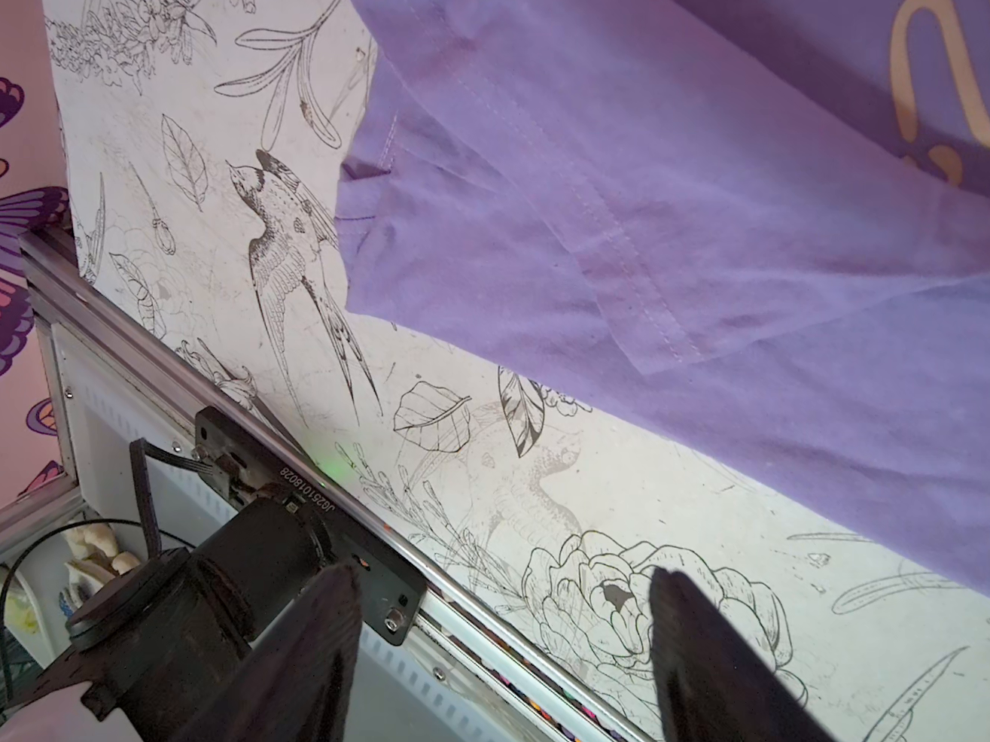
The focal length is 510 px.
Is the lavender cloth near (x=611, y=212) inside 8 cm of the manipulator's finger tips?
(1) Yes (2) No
2
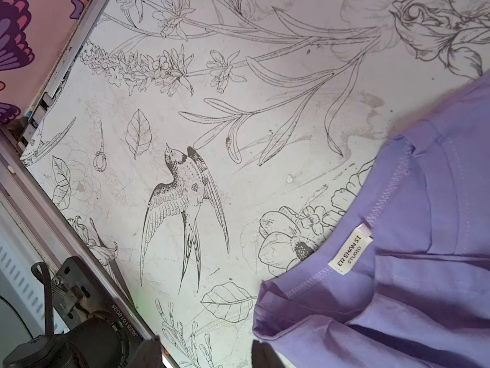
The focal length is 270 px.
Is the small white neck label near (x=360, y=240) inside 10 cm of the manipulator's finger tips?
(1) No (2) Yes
1
